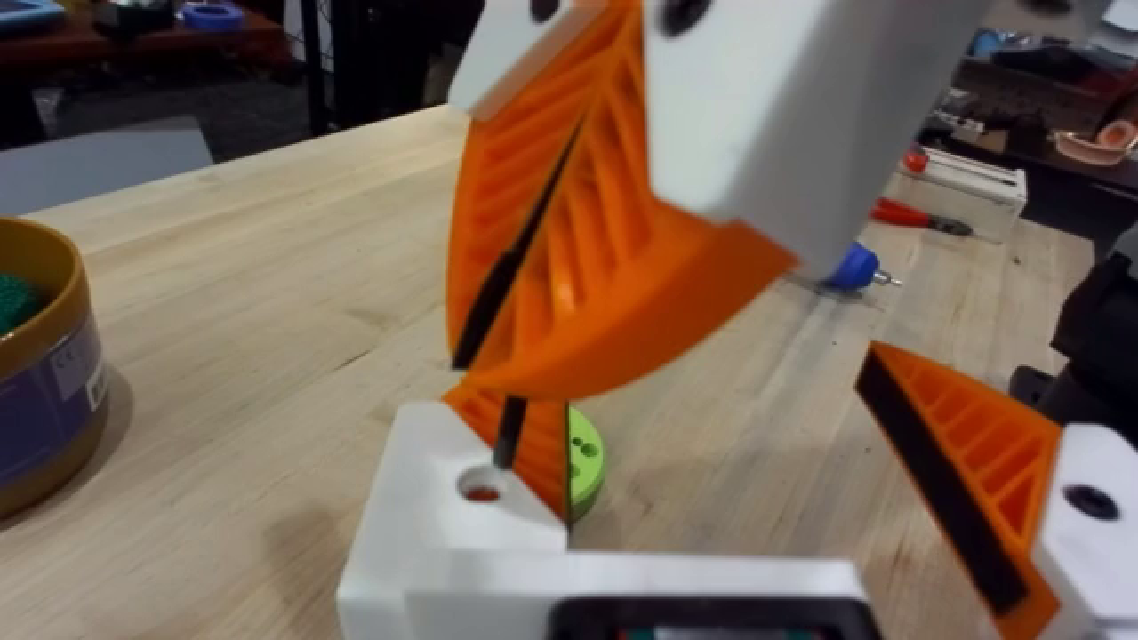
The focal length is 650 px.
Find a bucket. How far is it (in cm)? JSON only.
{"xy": [36, 384], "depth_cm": 27.2}
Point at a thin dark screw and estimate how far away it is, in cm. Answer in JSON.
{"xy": [511, 432], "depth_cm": 11.0}
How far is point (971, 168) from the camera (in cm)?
80.4
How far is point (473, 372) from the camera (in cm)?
12.5
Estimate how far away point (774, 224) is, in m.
0.103
